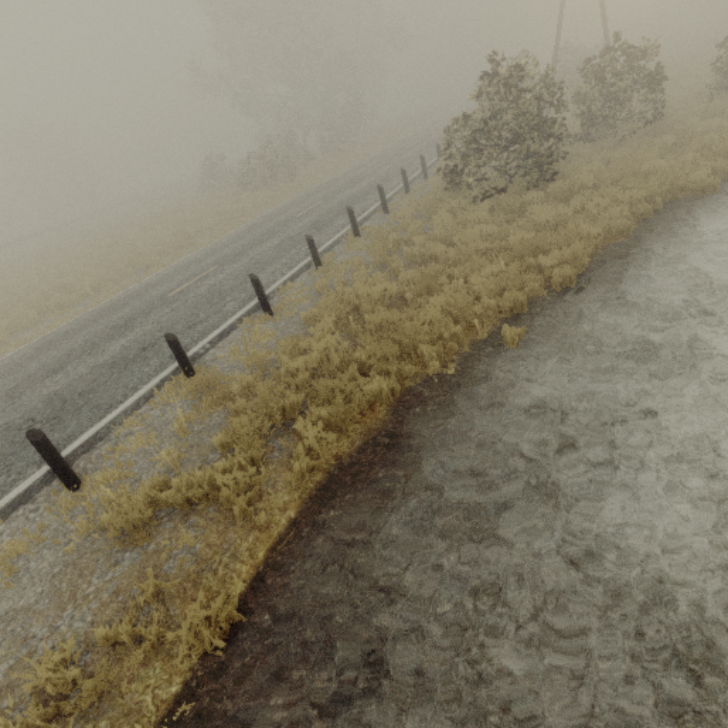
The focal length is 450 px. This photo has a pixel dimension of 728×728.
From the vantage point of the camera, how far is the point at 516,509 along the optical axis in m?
4.72

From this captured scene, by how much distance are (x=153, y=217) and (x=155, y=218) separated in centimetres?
13

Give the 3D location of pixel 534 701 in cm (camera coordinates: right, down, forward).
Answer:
(123, 243, 335)

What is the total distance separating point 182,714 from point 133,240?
84.1ft

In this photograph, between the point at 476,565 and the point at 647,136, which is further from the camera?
the point at 647,136

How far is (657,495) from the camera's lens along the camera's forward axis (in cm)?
446

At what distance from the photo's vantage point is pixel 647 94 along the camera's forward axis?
50.0 ft

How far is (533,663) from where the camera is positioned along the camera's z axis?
3.56m

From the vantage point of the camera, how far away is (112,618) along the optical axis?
183 inches

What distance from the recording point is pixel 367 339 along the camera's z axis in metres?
7.86

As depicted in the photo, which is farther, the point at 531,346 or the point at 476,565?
the point at 531,346

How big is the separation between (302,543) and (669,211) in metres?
10.6

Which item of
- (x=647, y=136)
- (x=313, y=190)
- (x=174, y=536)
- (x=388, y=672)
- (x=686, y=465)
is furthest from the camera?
(x=313, y=190)

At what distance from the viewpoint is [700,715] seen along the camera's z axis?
3076 mm

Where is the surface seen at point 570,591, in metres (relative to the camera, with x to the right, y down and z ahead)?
(1.76, 1.93, 3.92)

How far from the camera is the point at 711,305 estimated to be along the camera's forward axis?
6808 mm

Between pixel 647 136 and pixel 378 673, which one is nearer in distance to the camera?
pixel 378 673

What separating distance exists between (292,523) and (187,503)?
1.38m

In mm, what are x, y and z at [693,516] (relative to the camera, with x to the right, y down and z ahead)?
(3040, 1399, 4193)

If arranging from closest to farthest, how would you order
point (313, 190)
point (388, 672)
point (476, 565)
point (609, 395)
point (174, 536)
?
1. point (388, 672)
2. point (476, 565)
3. point (174, 536)
4. point (609, 395)
5. point (313, 190)

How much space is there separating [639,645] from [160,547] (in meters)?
4.73
